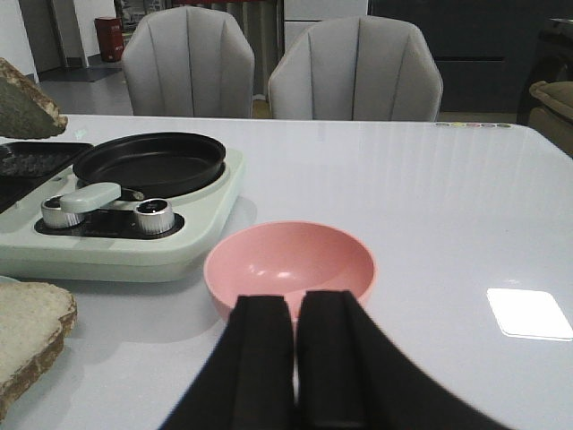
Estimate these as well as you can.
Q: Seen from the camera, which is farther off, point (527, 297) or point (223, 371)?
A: point (527, 297)
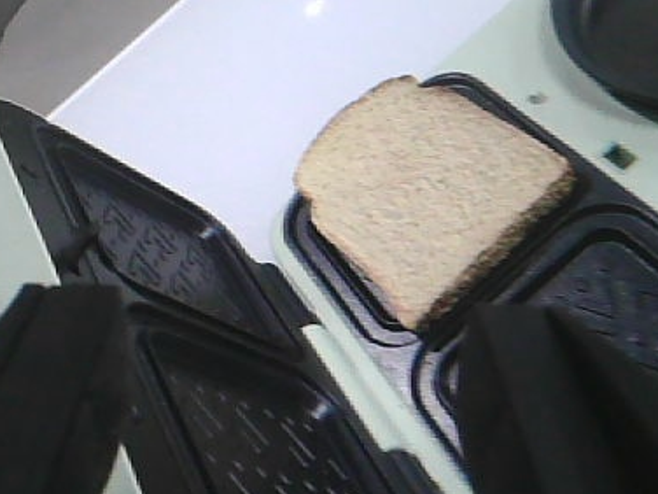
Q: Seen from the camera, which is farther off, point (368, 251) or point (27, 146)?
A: point (368, 251)
